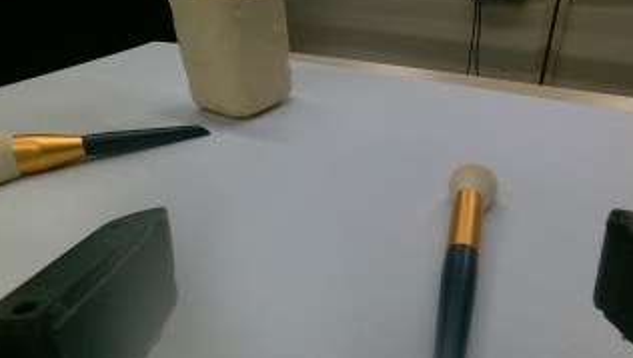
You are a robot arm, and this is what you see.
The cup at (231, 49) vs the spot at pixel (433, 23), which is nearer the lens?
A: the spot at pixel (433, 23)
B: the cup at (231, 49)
B
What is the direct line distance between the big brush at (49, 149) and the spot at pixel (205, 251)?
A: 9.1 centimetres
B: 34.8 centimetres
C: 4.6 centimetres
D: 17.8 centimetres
D
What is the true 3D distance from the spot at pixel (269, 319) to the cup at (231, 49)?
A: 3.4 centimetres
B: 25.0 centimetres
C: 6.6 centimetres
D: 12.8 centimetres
B
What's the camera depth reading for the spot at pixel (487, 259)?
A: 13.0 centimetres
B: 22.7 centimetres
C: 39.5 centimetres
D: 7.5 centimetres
B
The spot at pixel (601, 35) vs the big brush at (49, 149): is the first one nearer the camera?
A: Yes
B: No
B
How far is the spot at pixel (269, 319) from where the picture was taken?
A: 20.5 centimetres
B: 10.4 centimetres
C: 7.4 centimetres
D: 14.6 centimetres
A
